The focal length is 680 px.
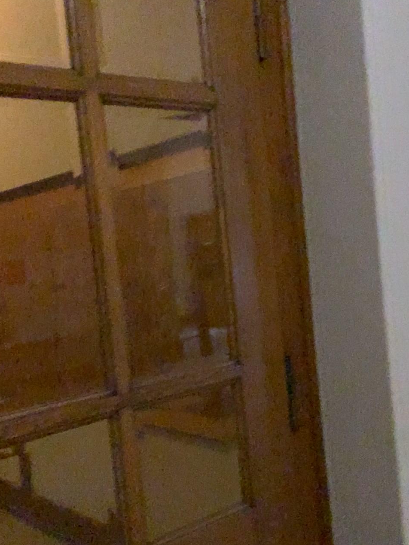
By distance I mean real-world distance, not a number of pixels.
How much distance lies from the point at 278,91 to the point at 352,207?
15.6 inches

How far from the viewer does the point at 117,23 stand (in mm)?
3348

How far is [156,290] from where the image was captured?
3.27 m

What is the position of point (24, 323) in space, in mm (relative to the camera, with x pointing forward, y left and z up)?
(4436, 1166, -329)

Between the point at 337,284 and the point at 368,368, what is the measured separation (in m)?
0.24

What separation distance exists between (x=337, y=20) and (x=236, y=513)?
131 cm

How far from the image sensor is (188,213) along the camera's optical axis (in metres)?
3.05

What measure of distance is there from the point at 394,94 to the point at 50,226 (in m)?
2.66

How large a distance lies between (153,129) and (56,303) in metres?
1.33

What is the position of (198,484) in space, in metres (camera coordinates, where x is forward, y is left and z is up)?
(3.21, 0.03, -1.00)

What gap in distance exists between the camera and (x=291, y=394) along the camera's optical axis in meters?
1.91

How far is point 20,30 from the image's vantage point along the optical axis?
420 cm

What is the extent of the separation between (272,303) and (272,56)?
0.69 meters

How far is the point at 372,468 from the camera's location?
1.83 metres

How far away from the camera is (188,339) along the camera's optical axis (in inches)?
123

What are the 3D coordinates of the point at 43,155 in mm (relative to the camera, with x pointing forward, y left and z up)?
(4231, 987, 716)

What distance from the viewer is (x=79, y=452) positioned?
13.9ft

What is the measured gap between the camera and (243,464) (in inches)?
70.0
